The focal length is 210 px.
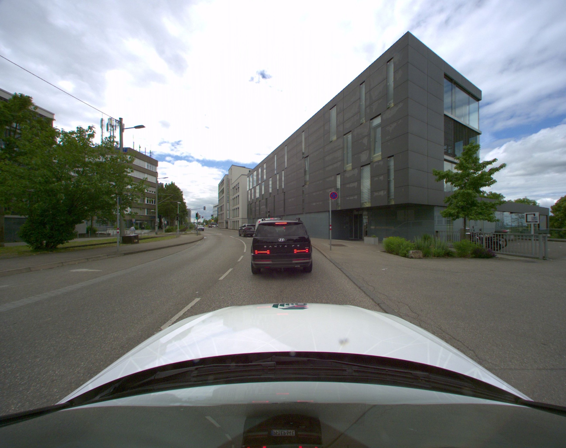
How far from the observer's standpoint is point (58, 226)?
1109 centimetres

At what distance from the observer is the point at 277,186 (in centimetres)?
3259

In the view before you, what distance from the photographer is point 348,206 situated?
1787cm

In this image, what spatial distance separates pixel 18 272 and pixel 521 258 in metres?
19.2

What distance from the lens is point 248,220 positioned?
2208 inches

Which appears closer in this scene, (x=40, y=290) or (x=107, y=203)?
(x=40, y=290)

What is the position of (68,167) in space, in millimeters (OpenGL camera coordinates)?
(-10325, 2598, -10028)

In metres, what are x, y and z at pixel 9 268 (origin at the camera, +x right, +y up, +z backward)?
(-9.08, -1.48, -6.93)

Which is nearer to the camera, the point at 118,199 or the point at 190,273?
the point at 190,273

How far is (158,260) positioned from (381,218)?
55.0 feet

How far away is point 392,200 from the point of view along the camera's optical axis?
14.2 metres

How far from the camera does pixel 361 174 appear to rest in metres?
16.6

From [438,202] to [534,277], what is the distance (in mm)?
10048

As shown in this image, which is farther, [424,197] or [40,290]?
[424,197]

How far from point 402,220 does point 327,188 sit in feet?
23.6

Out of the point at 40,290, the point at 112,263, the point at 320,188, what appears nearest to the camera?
the point at 40,290

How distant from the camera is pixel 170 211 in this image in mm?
55737

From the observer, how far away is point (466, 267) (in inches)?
278

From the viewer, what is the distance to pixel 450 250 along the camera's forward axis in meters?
10.2

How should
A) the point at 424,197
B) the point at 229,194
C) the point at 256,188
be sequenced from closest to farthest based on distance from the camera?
the point at 424,197, the point at 256,188, the point at 229,194

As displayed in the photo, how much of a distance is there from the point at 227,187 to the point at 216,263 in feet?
221

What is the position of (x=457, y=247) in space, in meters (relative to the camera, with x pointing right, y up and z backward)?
(7.74, -1.11, -9.59)

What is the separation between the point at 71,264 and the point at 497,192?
284 ft
